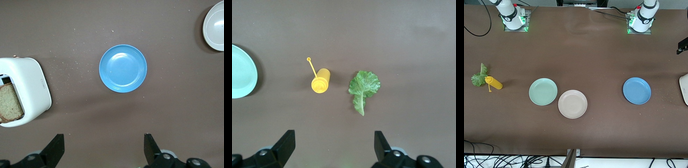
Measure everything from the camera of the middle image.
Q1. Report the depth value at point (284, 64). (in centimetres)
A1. 49.4 cm.

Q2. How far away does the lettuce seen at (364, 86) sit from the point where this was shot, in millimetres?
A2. 513 mm.

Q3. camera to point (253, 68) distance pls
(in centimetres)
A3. 47.8 cm.

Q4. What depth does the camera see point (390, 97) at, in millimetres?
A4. 557 mm.

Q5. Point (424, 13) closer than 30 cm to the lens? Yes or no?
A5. No.

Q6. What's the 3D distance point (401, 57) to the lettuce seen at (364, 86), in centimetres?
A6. 17.9 cm.

